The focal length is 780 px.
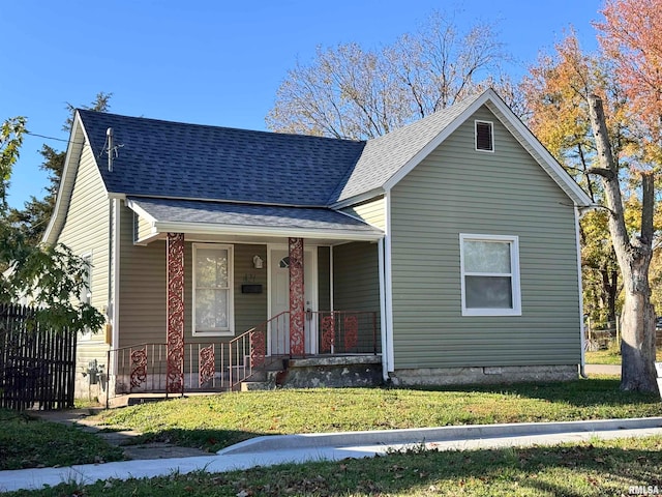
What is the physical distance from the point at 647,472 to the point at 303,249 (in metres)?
9.37

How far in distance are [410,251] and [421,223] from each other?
2.11 ft

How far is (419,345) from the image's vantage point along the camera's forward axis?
50.8 ft

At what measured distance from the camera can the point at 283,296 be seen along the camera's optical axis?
16.6 meters

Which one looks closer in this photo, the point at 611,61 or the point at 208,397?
the point at 208,397

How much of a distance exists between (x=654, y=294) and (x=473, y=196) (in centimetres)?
2936

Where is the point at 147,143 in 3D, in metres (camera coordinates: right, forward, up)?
(-4.04, 17.17, 2.31)

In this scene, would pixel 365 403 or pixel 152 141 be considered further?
pixel 152 141

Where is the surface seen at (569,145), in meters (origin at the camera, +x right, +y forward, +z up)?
(9.64, 31.58, 4.16)

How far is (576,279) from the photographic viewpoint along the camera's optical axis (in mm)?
17438

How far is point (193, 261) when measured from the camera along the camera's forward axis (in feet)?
51.7

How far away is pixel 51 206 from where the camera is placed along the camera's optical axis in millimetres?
32094

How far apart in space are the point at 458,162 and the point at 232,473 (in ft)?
34.4

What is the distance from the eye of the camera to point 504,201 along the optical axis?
1670cm

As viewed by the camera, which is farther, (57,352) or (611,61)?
(611,61)

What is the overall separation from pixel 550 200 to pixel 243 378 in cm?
791

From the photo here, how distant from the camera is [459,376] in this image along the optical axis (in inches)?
623

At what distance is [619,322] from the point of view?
31266 millimetres

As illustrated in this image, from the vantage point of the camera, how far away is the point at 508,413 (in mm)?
11344

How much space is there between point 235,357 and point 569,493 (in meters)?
10.2

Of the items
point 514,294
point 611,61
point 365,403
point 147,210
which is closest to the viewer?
point 365,403

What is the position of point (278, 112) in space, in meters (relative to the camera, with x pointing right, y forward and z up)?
(-2.48, 37.03, 6.45)

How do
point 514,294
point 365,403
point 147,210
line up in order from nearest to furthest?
point 365,403 < point 147,210 < point 514,294
